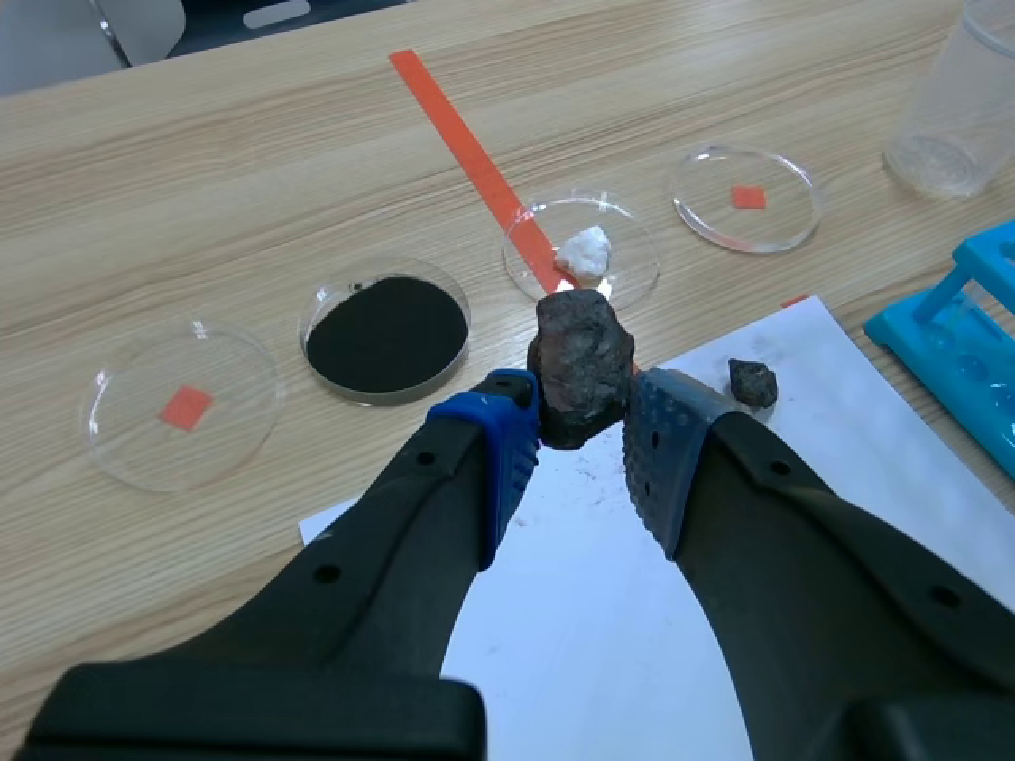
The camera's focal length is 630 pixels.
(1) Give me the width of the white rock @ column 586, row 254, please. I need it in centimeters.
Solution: 2.7 cm
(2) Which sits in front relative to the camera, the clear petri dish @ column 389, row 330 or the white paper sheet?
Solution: the white paper sheet
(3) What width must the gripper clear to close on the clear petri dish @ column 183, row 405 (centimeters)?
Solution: 8.9 cm
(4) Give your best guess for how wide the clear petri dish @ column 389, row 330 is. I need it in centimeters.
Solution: 8.7 cm
